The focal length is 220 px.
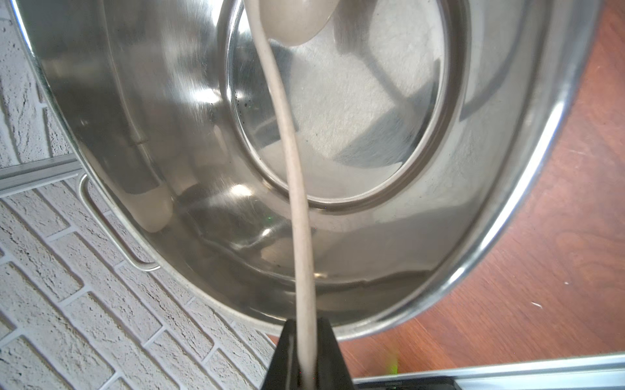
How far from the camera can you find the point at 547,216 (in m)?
0.20

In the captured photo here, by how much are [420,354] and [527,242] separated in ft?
0.72

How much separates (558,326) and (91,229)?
0.78 meters

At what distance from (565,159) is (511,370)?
0.838 feet

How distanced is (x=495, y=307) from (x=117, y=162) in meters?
0.41

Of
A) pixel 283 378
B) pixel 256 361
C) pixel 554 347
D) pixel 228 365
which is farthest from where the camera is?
pixel 256 361

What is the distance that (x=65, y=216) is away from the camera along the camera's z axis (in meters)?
0.46

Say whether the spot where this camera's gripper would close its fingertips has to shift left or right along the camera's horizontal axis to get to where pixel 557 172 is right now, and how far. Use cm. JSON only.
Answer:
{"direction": "right", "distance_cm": 20.5}

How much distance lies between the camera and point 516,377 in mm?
273

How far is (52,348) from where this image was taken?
36.2cm

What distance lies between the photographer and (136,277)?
1.575ft

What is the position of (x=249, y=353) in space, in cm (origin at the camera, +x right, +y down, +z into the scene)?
(-14.6, 35.7, 54.0)

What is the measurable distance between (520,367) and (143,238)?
43.5cm

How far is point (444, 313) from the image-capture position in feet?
0.93

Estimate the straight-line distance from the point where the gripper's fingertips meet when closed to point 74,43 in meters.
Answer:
0.23

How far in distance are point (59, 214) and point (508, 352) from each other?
0.80 m

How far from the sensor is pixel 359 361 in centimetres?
40.0

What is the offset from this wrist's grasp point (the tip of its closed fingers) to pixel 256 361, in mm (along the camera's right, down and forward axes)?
(-128, 327, 447)

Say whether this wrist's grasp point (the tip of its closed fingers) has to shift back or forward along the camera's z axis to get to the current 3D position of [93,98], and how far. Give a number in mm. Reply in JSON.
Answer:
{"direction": "forward", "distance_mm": 70}

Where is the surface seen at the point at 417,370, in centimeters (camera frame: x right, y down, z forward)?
(17.2, 25.4, 34.5)

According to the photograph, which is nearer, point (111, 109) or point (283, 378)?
point (283, 378)

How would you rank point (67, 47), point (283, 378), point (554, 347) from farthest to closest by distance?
point (554, 347) > point (67, 47) > point (283, 378)

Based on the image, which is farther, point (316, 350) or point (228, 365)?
point (228, 365)

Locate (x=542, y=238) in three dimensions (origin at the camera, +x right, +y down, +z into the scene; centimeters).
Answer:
(21.8, 3.3, 20.3)

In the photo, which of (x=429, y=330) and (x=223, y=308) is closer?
(x=223, y=308)

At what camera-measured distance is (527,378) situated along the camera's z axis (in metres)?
0.27

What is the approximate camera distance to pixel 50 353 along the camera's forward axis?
35.9 cm
